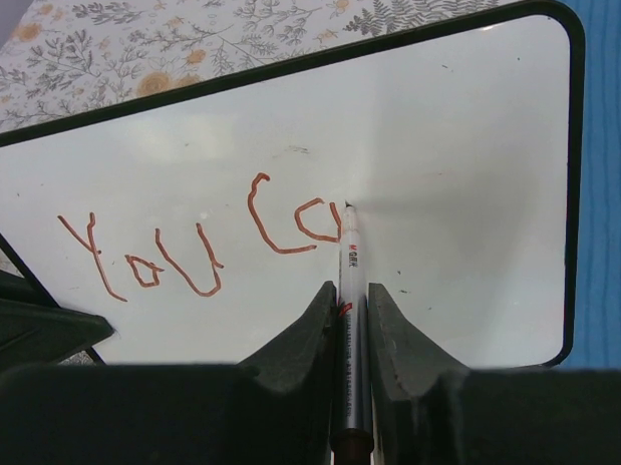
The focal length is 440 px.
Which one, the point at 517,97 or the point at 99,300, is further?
the point at 99,300

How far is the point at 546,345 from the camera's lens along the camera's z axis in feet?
0.751

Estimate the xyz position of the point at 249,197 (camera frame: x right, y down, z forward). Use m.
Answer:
(-0.028, -0.016, 0.209)

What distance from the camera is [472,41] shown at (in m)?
0.162

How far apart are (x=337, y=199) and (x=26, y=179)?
152mm

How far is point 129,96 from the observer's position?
0.487m

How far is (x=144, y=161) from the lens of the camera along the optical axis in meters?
0.209

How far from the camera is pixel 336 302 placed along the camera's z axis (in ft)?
0.414

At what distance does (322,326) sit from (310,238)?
0.114 meters

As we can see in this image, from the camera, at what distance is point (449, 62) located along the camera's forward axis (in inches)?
6.56

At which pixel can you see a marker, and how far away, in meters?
(348, 256), 0.168 meters

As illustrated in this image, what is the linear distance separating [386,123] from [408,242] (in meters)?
0.060

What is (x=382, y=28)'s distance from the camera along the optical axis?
429mm

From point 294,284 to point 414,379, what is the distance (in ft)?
0.547

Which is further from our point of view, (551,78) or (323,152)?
(323,152)

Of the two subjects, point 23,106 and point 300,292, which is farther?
point 23,106

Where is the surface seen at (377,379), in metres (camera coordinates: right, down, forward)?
(0.013, 0.029, 0.083)

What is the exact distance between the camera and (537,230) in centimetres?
19.6
